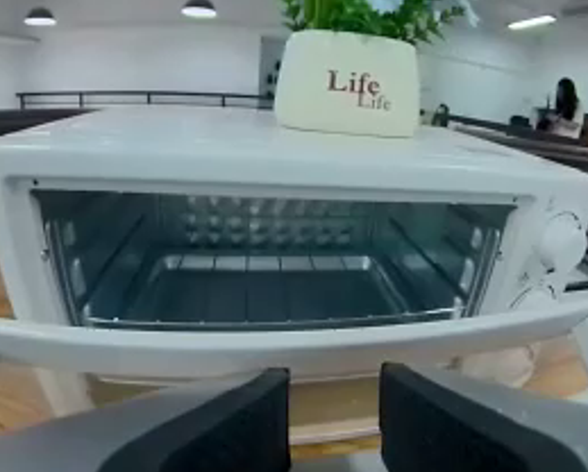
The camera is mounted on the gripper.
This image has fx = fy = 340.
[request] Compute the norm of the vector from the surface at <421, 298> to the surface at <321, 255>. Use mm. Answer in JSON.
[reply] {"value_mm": 160}
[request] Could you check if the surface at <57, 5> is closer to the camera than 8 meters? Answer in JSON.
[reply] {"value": true}
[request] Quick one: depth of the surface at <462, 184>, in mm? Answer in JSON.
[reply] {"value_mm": 190}
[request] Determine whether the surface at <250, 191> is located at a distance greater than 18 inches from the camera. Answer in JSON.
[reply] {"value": false}
